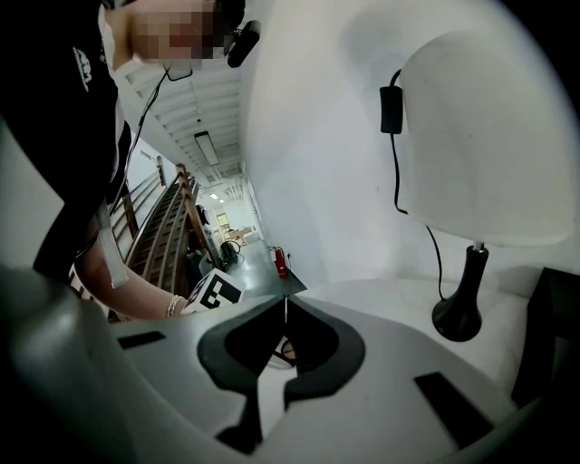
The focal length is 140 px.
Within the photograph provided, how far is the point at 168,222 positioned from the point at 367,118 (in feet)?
7.186

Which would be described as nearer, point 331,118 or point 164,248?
point 331,118

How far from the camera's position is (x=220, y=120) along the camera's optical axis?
170.6cm

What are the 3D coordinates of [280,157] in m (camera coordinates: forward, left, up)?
(0.894, 0.049, 0.496)

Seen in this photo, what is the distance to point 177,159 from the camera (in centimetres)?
206.8

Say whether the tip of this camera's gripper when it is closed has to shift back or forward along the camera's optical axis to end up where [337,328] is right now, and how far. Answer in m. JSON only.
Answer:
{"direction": "back", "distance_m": 0.046}

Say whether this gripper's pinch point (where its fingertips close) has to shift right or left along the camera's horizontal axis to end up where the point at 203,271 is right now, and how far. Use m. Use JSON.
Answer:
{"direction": "left", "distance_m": 1.264}

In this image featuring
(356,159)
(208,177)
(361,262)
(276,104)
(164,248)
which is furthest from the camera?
(208,177)

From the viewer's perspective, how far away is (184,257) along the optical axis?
5.375 feet

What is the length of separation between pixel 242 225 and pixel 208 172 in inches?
81.45

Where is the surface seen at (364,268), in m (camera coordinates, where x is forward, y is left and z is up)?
(0.484, -0.306, -0.163)

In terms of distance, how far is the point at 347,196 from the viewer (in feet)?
1.514

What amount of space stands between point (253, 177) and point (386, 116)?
7.565 feet

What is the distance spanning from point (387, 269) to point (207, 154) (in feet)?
9.168

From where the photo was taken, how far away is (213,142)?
7.257ft

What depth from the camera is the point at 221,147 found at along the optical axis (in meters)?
2.502

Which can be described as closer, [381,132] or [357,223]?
[381,132]

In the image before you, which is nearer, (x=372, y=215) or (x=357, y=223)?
(x=372, y=215)

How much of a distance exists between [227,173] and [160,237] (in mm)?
3089

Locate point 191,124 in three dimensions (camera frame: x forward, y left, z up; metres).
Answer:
(1.482, 1.431, 1.540)

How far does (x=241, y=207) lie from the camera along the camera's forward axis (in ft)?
15.284

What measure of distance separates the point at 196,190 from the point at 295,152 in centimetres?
346.0

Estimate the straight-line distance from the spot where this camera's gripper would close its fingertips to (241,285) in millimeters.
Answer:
125

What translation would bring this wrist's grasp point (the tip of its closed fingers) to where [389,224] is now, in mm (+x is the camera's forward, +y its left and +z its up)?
(228, -297, 62)

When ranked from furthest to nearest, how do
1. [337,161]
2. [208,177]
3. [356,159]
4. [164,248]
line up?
[208,177]
[164,248]
[337,161]
[356,159]

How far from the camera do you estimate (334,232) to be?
613 mm

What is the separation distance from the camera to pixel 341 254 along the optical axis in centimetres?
61.7
